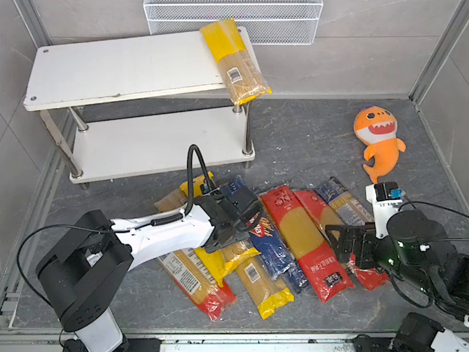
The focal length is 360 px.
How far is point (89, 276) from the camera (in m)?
0.449
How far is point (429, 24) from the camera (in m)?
1.056
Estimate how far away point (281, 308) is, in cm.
81.0
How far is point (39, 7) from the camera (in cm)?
101.0
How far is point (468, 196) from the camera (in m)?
1.043
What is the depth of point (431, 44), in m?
1.120
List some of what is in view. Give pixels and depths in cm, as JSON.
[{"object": "yellow spaghetti bag with barcode", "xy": [243, 82], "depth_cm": 73.0}, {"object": "white wire mesh basket", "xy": [289, 18], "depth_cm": 89.9}, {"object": "white two-tier shelf", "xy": [135, 108], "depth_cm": 121.0}, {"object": "long yellow spaghetti bag", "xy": [269, 293], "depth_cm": 80.8}, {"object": "red yellow spaghetti bag", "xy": [325, 270], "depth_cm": 80.7}, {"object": "orange shark plush toy", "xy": [375, 127], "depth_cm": 104.6}]
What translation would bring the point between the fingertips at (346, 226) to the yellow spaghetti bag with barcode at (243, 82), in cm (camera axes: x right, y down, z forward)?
-20.0, -28.6, 1.6
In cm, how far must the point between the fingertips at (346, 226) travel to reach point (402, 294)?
14.9
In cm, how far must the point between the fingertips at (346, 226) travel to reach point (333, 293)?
17.9
